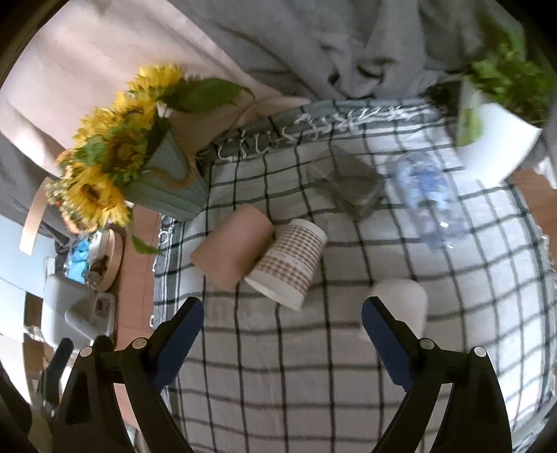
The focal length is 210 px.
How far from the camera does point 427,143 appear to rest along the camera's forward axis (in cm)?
28.6

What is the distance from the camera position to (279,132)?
1.213 feet

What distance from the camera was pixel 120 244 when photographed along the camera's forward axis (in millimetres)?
448

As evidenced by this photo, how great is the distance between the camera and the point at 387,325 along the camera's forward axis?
7.9cm

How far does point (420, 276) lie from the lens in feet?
0.734

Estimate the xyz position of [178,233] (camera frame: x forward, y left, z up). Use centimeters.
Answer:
(38.6, 20.3, 1.1)

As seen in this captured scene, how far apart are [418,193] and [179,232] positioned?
40.4 centimetres

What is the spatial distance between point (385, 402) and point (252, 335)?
19.4 centimetres

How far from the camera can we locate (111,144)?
6.56 inches

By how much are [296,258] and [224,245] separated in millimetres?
93

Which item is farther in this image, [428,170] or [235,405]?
[235,405]

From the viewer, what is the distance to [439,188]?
19.0 cm

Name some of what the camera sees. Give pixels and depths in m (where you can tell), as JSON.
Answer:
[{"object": "plain white cup", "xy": [400, 307], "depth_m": 0.169}, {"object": "crumpled plastic bottle", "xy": [428, 199], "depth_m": 0.196}, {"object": "clear glass", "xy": [348, 185]}, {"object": "patterned cup", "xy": [291, 261], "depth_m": 0.225}, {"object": "brown cup", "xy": [232, 253], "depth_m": 0.260}, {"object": "grey-green pot", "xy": [167, 185], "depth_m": 0.290}]

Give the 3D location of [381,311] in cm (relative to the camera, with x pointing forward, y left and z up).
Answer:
(8.9, -4.6, -3.3)

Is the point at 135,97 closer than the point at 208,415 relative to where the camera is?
Yes

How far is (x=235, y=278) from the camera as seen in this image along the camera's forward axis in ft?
0.879

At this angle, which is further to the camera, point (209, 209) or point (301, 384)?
point (209, 209)

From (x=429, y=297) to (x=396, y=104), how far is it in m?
0.335
